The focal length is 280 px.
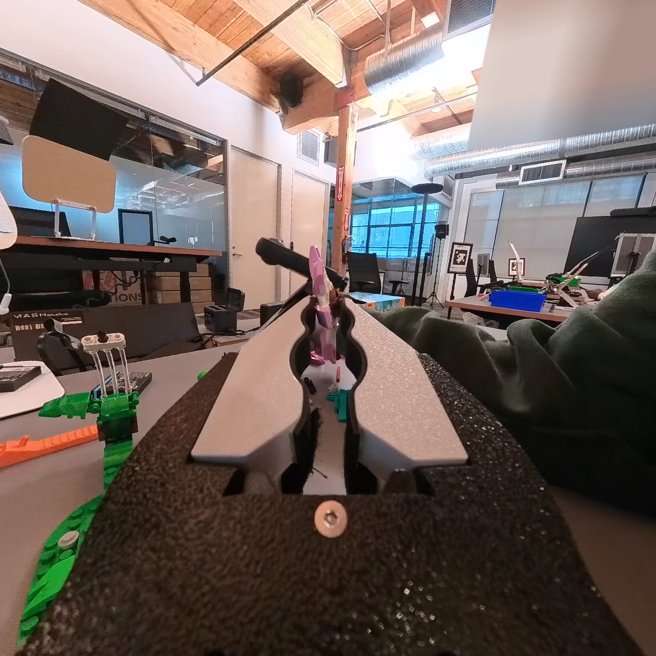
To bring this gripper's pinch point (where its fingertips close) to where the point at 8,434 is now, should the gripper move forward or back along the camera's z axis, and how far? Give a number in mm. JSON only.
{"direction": "forward", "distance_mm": 76}

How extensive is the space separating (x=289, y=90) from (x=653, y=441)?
16.742 feet

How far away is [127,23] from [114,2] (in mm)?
146

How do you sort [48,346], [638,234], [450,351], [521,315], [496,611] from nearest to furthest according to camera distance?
[496,611]
[450,351]
[48,346]
[521,315]
[638,234]

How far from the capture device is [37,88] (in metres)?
2.553

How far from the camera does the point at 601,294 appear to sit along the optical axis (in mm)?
2095

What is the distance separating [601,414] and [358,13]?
4.395m

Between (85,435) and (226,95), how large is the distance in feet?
15.989

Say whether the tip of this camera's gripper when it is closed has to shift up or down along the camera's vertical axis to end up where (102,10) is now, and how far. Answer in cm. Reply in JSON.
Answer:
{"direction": "up", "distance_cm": 302.9}

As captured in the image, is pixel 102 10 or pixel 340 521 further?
pixel 102 10

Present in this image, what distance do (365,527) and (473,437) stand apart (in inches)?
1.43

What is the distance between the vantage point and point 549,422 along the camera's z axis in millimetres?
209

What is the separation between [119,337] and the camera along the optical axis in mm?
199

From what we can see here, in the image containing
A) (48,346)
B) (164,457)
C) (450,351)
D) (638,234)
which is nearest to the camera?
(164,457)

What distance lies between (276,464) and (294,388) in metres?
0.021

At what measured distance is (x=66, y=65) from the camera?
8.468 ft

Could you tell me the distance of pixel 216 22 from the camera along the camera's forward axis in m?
3.149

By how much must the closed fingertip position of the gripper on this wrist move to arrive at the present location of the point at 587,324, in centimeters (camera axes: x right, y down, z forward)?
(19.8, 1.2, 5.7)

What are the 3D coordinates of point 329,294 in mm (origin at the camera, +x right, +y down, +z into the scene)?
(1, -17, 136)

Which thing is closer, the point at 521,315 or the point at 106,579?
the point at 106,579

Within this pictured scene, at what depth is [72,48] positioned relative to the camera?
258.6 cm

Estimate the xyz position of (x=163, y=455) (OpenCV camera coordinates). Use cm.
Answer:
(-3.8, 2.9, 6.4)

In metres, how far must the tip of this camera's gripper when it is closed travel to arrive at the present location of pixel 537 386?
0.189

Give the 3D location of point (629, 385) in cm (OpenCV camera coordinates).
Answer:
(20.5, 3.9, 18.7)

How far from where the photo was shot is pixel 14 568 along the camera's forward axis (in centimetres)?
13.4

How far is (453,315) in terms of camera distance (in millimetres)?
3955

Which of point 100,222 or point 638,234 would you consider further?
point 100,222
